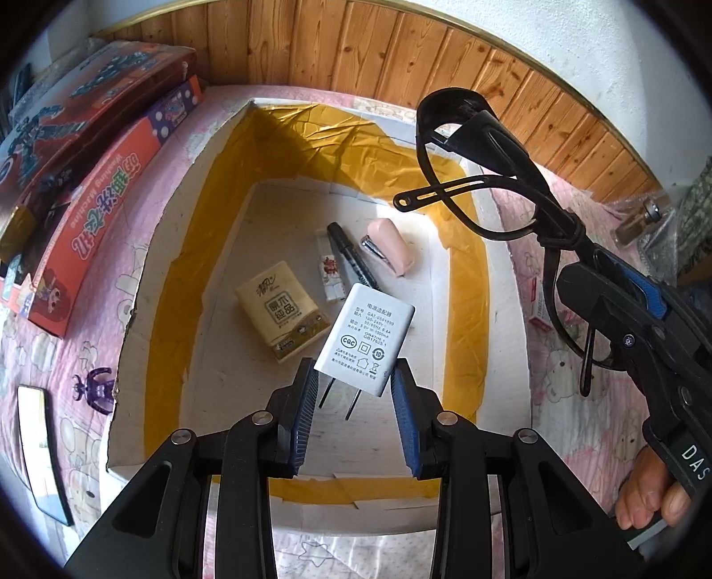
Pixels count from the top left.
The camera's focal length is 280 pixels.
> Can I get the width of the white power adapter (cm)? Answer in JSON.
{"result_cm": 3.0}
> If I drew a straight line from the black pen near (x=337, y=234) to the white power adapter near (x=367, y=336), how long would it be (cm)? Answer in JSON.
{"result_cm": 18.6}
> i need the depth for the black pen near (x=337, y=234)
Answer in cm. Answer in JSON.
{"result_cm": 27.9}
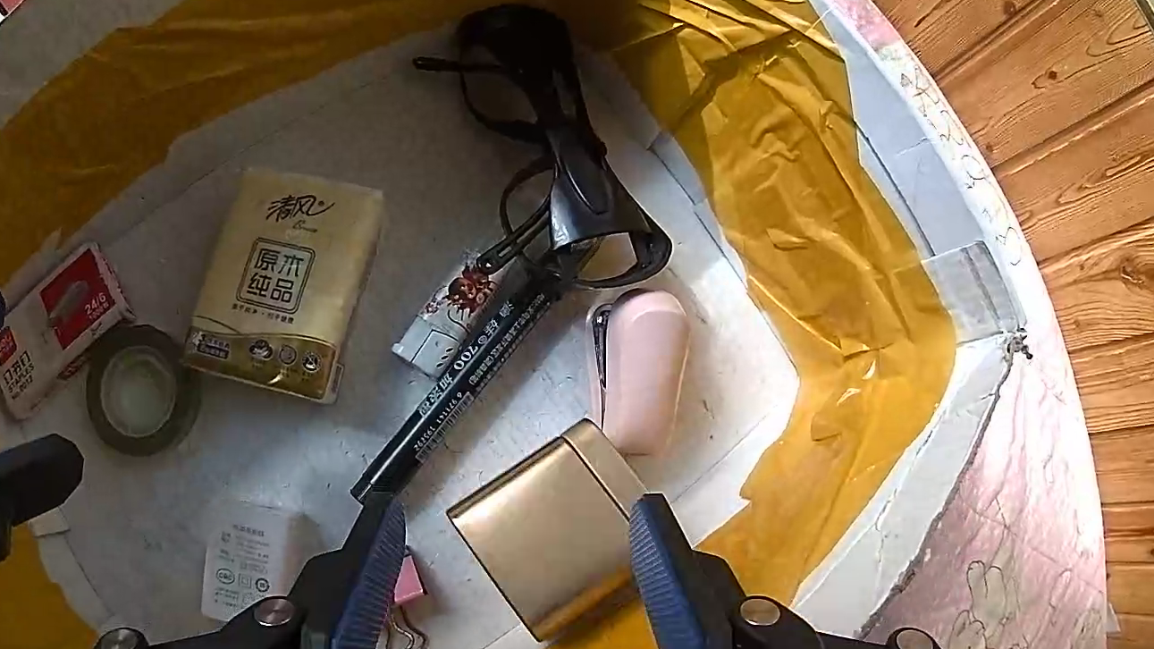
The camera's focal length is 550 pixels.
> Can I get the width of the small gold box near (x=548, y=526) (cm)? Answer in JSON.
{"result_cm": 4.9}
> i need the depth for the small gold box near (x=548, y=526)
Answer in cm. Answer in JSON.
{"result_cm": 14.6}
